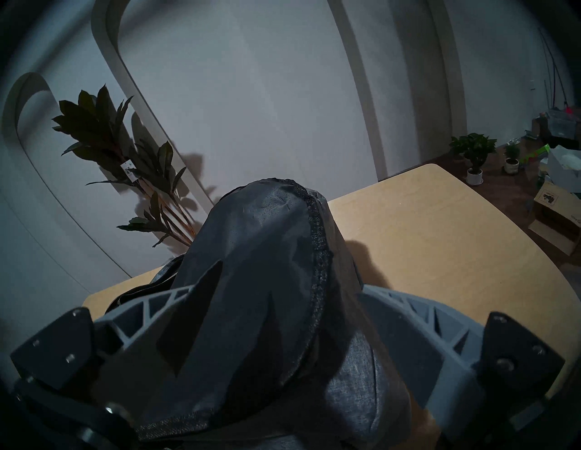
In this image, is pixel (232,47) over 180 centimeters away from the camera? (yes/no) No
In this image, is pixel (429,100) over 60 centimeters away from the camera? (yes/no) Yes
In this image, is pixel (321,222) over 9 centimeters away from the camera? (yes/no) Yes
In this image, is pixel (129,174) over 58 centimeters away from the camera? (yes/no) Yes
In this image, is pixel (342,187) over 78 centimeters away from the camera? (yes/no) Yes
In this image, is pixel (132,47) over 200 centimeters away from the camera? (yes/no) No
